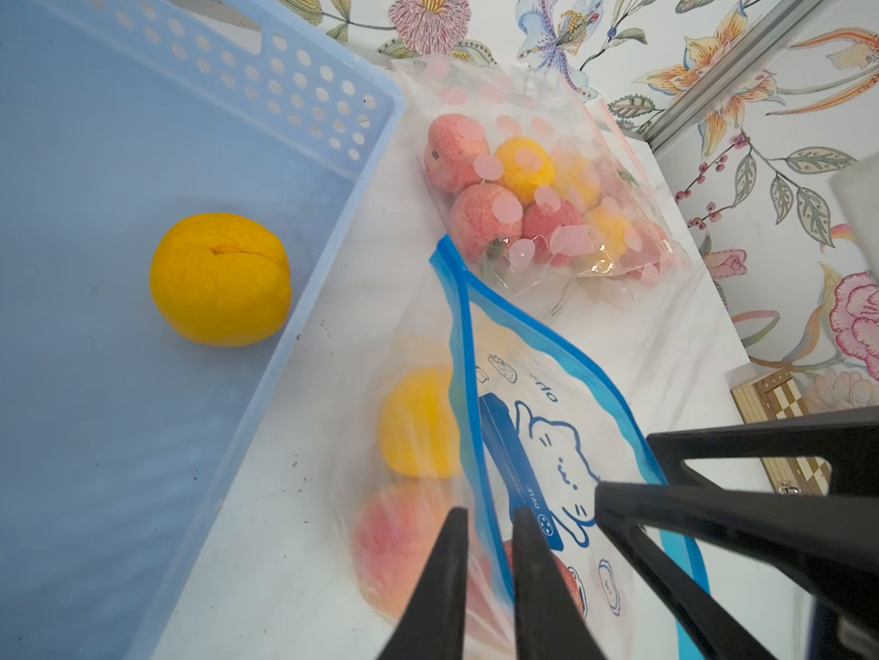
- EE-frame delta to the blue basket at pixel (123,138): 0.226 m left, then 0.080 m up, then 0.188 m forward.
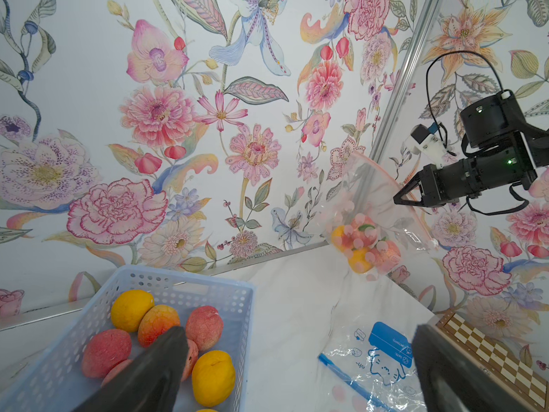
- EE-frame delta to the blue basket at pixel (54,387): 0.320 m left, then 0.249 m down, then 0.112 m forward.
